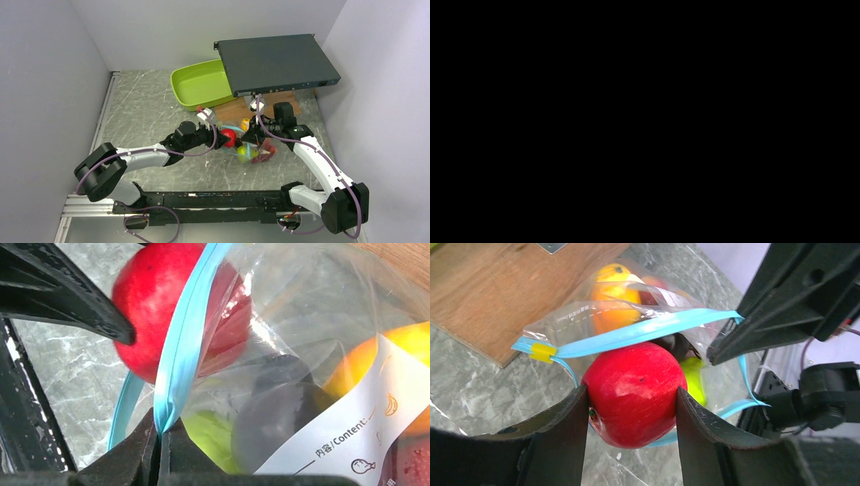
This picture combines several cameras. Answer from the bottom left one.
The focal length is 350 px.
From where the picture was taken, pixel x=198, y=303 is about 13 cm away.
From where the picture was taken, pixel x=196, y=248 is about 17 cm away.
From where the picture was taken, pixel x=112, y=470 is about 8 cm away.
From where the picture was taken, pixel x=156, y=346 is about 16 cm away.
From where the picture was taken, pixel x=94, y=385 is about 34 cm away.
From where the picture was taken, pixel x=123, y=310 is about 16 cm away.
